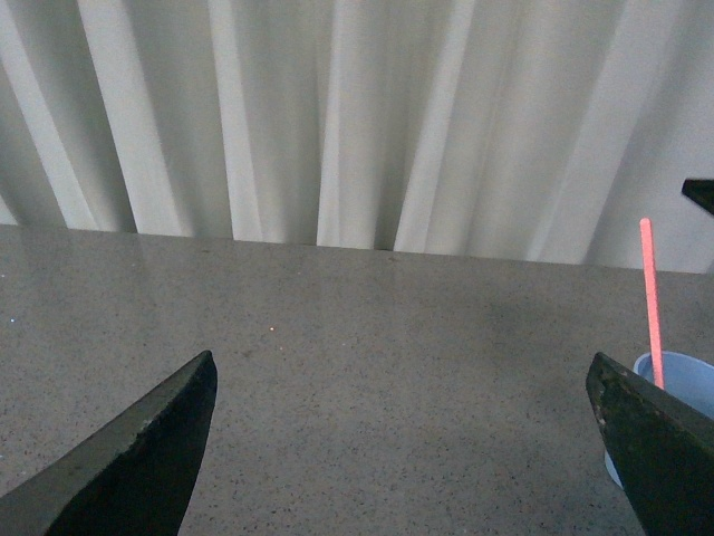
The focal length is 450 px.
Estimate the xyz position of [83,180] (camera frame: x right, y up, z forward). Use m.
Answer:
(-0.396, 0.136, 0.639)

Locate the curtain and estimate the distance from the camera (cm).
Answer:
(357, 112), 56.0 cm

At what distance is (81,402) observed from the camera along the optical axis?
0.417 metres

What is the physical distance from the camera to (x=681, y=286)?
63.9 centimetres

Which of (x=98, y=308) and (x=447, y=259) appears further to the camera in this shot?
(x=447, y=259)

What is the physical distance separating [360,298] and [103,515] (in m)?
0.517

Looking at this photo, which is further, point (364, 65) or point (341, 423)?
point (364, 65)

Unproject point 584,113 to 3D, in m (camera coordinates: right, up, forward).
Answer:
(0.289, 0.205, 0.562)

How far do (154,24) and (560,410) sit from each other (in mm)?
623

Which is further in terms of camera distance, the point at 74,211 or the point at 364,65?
the point at 74,211

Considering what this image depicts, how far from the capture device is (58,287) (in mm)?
570

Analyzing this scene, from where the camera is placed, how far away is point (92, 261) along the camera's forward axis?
2.060 ft

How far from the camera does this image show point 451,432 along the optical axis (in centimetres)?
40.3

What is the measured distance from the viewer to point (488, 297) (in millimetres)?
592

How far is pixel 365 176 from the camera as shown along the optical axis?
62.2cm

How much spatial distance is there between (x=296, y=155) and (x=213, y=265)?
0.644 feet

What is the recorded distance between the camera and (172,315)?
0.532 metres

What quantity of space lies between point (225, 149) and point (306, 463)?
422 mm
